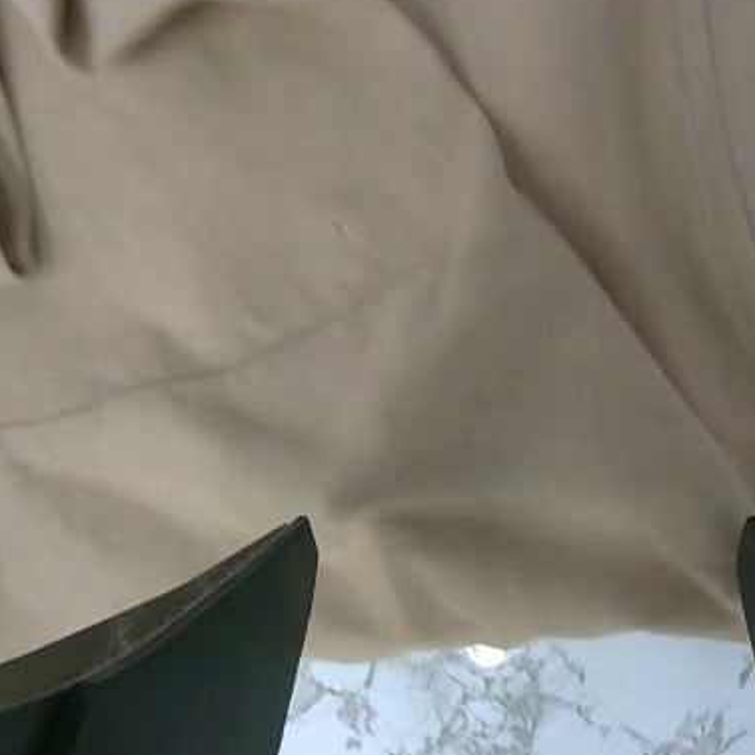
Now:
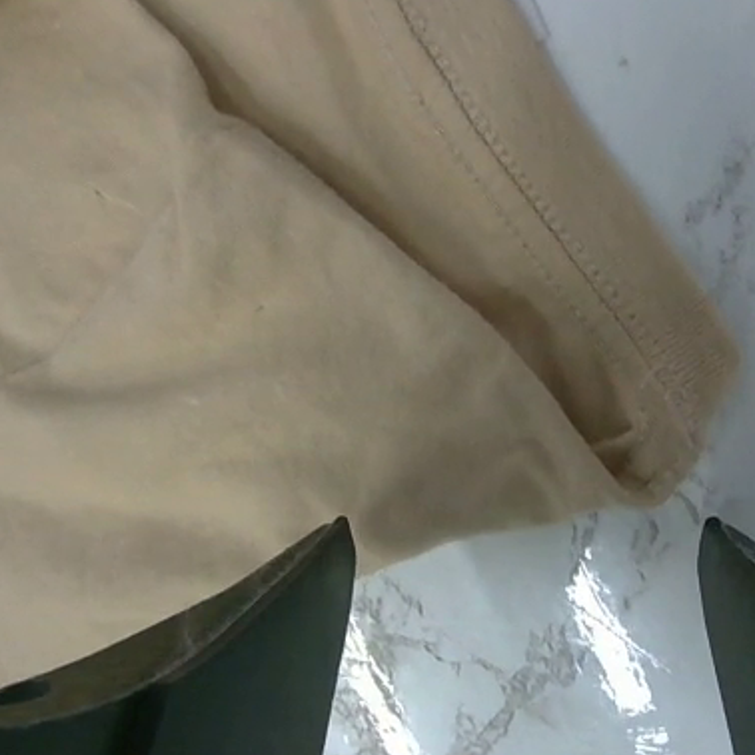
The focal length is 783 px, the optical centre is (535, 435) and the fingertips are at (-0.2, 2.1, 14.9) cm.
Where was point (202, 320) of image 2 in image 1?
[432, 382]
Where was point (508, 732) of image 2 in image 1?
out of view
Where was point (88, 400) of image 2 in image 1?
[267, 427]
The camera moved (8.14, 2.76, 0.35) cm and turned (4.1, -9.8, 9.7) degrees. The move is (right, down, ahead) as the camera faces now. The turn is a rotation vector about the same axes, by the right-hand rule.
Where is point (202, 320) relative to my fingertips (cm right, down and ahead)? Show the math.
Match in image 1: (432, 382)
Lens distortion: small
Without the rotation = (432, 382) rotated by (-4.1, 9.8, -9.7) degrees = (563, 445)
Parallax in x = 563 − 202 = 361 px
Pixels from centre = 563 − 535 = 28 px
Depth = (focal length × move right − pixels from centre × move ahead) / parallax = (783 × 8.14 − 28 × 0.35) / 361 = (6373.62 − 9.8) / 361 = 6363.82 / 361 = 17.6 cm
Right of the camera = (x − centre x) × depth / focal length = (202 − 535) × 17.6 / 783 = -7.5 cm
Down from the camera = (y − centre y) × depth / focal length = (320 − 435) × 17.6 / 783 = -2.6 cm
Offset = (right, down, depth) − fingertips = (-7.5, -2.6, 17.6) − (-0.2, 2.1, 14.9) = (-7.3, -4.7, 2.7) cm
If I closed now, would that point be between the fingertips? no
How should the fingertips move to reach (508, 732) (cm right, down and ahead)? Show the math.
Match in image 1: out of view, so can't triangulate
Depth ≈ 17.6 cm
Right of the camera = (x − centre x) × depth / focal length = (508 − 535) × 17.6 / 783 = -0.6 cm
Down from the camera = (y − centre y) × depth / focal length = (732 − 435) × 17.6 / 783 = 6.7 cm
Offset = (right, down, depth) − fingertips = (-0.6, 6.7, 17.6) − (-0.2, 2.1, 14.9) = (-0.4, 4.6, 2.7) cm
If I closed now, would that point be between the fingertips? no
